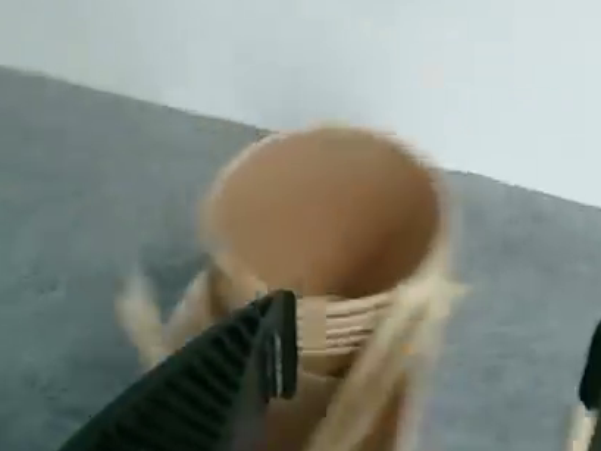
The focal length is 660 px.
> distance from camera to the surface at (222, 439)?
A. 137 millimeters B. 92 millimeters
B.
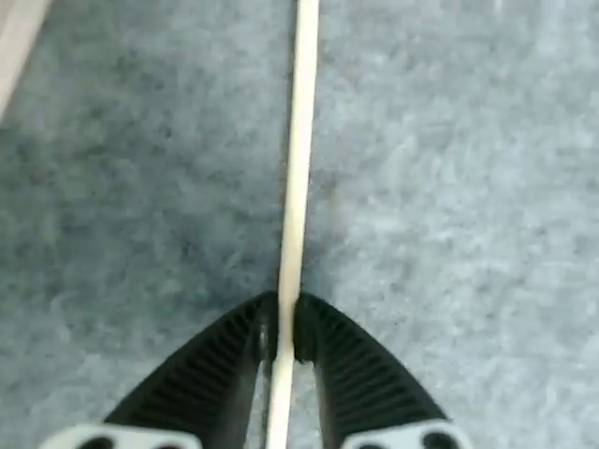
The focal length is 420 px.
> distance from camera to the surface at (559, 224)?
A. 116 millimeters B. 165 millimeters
A.
